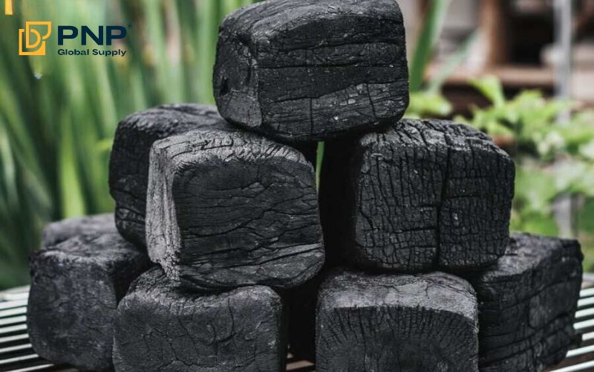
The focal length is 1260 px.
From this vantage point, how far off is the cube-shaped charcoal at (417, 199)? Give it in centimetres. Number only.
37.9

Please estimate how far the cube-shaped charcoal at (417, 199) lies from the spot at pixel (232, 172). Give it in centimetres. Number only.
5.7

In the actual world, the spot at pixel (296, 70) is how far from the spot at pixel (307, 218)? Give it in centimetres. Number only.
4.4

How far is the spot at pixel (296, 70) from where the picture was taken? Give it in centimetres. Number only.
37.3

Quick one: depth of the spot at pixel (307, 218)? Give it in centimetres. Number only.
37.3

